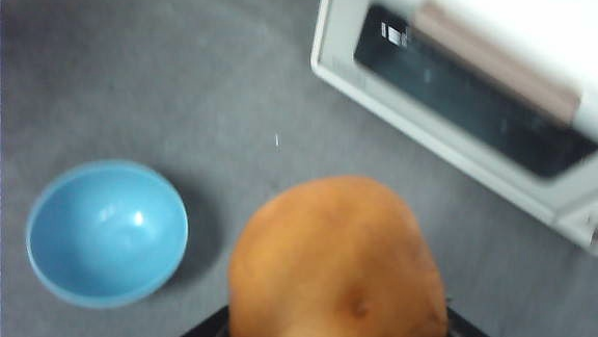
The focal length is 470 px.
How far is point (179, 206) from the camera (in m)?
0.40
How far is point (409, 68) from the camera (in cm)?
42.2
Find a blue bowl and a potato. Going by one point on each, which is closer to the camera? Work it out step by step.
Blue bowl: pixel (107, 235), depth ~ 41.7 cm
Potato: pixel (337, 323), depth ~ 9.2 cm
Depths: 9.2 < 41.7
Closer to the camera: potato
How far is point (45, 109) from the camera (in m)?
0.45
